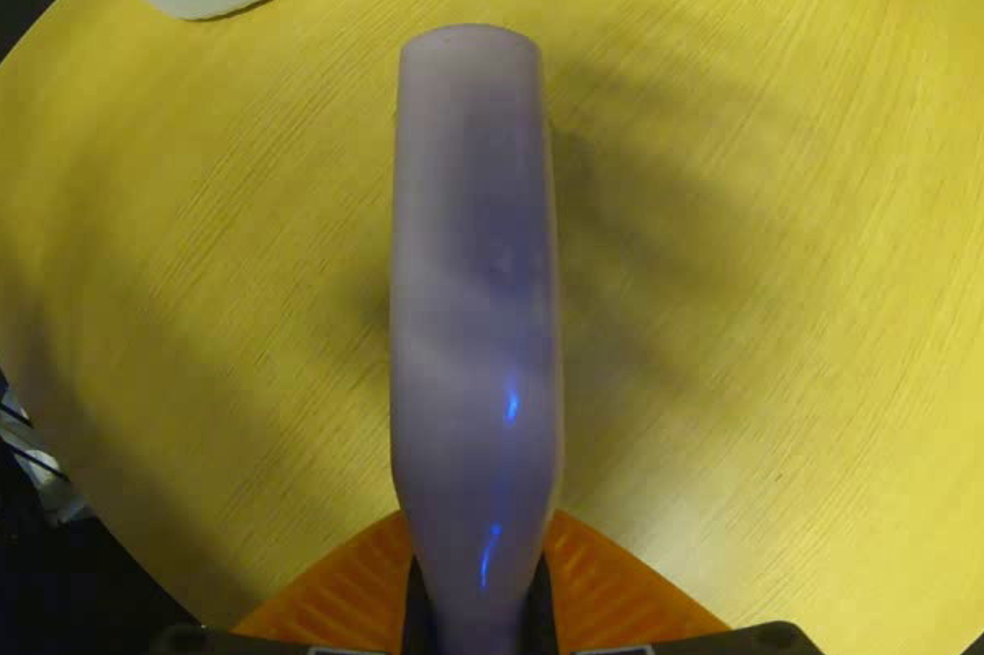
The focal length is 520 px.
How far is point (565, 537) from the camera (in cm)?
11.3
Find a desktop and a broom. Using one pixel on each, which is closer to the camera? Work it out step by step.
Desktop: pixel (857, 364), depth ≈ 12.9 cm
Broom: pixel (470, 284), depth ≈ 9.6 cm
Depths: 9.6 < 12.9
Answer: broom
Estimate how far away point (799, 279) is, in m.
0.137
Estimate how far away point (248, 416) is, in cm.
16.7
